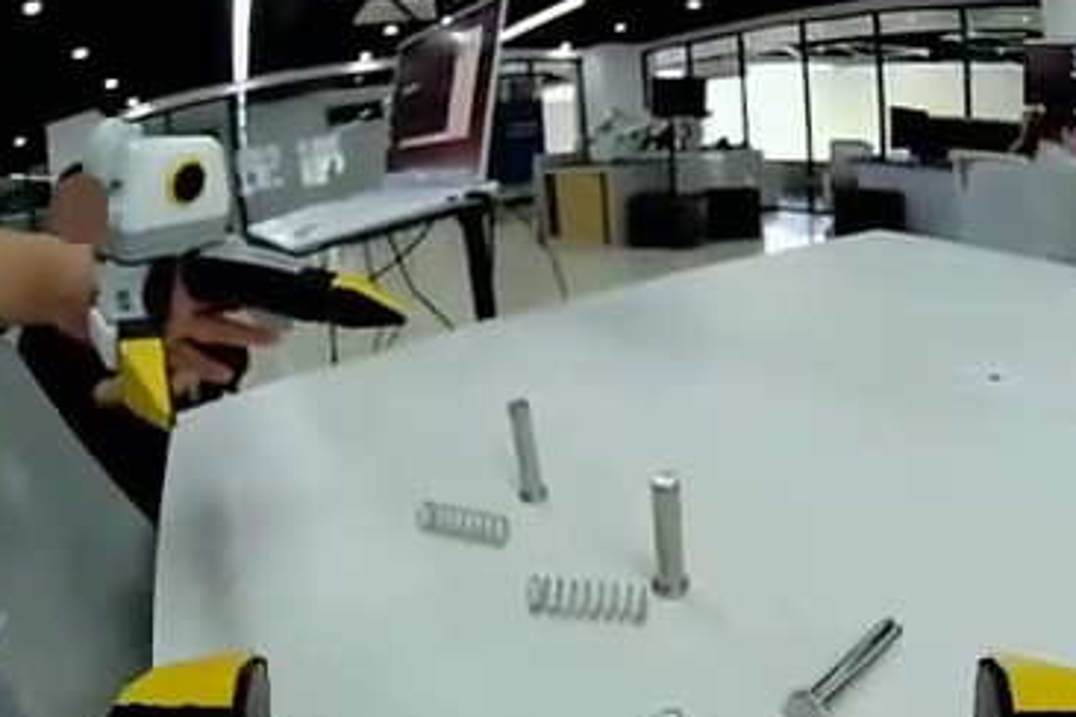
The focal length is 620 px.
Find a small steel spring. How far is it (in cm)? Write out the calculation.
Pixel: (607, 600)
Opposite edges: (526, 594), (646, 604)
Apparent span = √((646 − 526)² + (604 − 594)²) = 120 px
Real span ≈ 5.3 cm
Distance = focal length × real span / apparent span = 620 × 5.3 / 120 = 27.4 cm
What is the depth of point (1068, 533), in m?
0.250
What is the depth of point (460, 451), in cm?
41.5
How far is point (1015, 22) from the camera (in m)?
3.764
